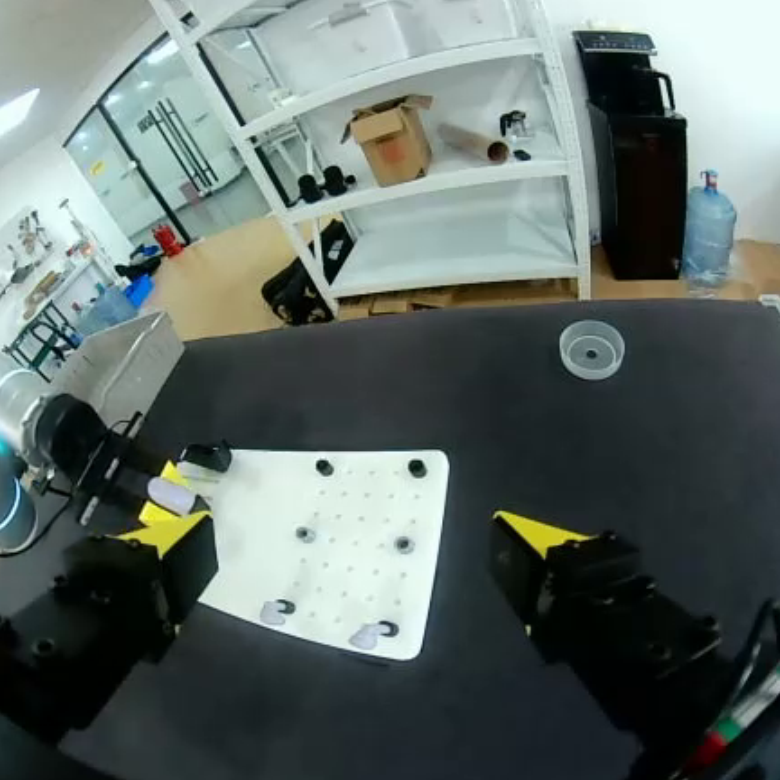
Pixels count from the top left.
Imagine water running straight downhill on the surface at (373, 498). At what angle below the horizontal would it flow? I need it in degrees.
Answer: About 1°
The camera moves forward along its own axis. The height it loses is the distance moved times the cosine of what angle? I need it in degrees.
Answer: About 44°
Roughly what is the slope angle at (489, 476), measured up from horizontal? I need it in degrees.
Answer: About 0°
